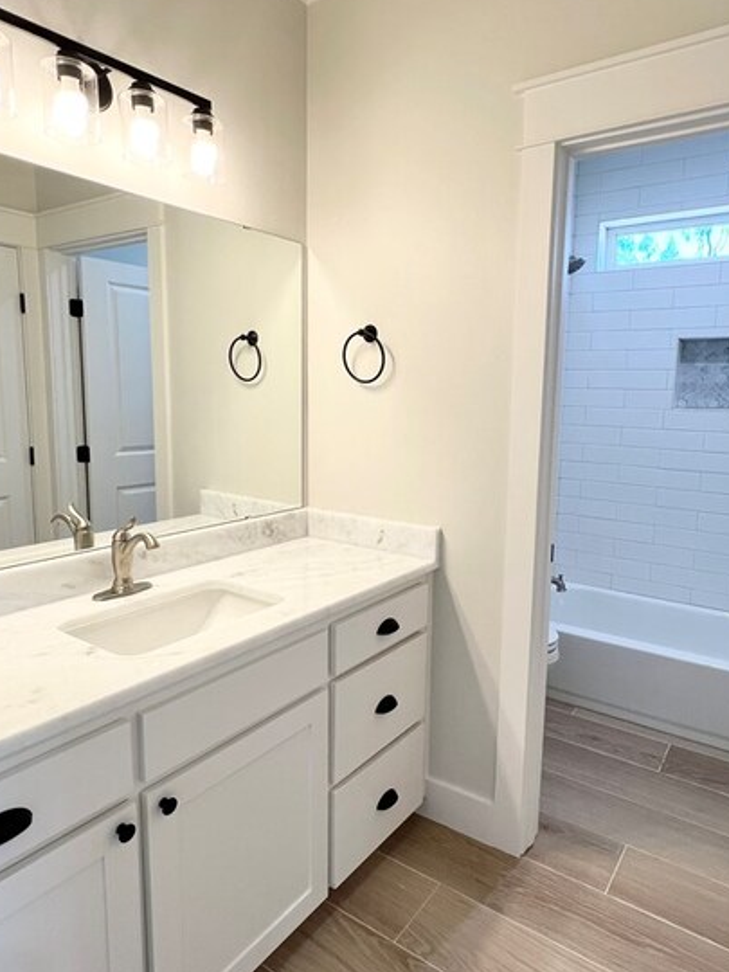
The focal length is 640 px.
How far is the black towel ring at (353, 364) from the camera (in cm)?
199.2
